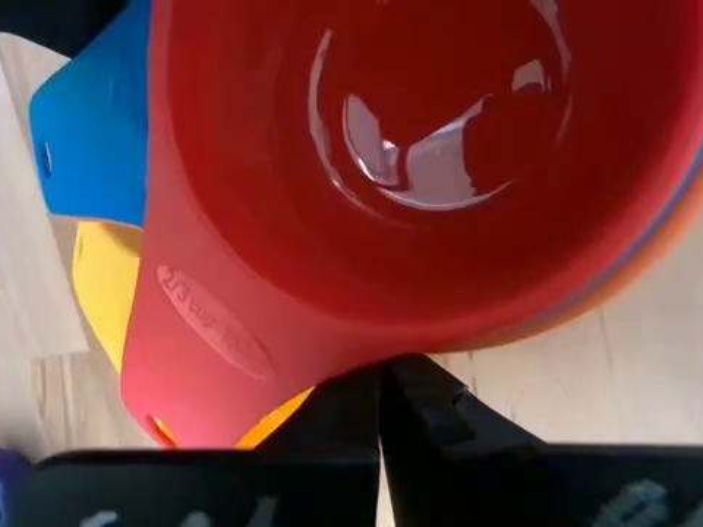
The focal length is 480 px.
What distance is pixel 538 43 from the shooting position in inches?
3.95

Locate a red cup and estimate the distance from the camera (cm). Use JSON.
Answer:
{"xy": [454, 133], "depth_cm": 10.9}

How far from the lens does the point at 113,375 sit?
0.184m

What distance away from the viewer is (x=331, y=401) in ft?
0.230

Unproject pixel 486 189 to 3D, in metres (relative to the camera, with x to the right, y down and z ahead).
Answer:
(0.030, -0.017, 0.108)

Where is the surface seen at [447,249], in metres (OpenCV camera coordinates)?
(0.021, -0.003, 0.105)

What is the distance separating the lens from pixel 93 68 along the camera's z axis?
101 mm

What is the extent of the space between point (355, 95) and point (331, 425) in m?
0.076

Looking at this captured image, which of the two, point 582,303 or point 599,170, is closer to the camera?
point 599,170

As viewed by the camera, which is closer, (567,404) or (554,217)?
(554,217)

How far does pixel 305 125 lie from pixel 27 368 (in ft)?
0.599

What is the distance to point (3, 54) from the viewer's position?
174 millimetres

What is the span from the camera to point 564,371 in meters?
0.121

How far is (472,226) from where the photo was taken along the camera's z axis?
10.7cm

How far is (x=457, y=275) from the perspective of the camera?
3.96 inches

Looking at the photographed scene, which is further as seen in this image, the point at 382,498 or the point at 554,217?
the point at 382,498

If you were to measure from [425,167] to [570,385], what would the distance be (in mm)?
66

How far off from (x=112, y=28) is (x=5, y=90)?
0.117 meters
